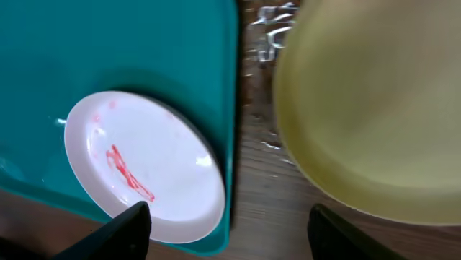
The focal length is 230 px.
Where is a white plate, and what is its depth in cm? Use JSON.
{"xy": [144, 166], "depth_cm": 26.4}
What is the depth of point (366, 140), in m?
0.180
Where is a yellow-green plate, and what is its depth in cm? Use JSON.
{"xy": [374, 108], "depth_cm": 16.8}
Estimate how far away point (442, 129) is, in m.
0.161
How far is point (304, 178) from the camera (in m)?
0.211
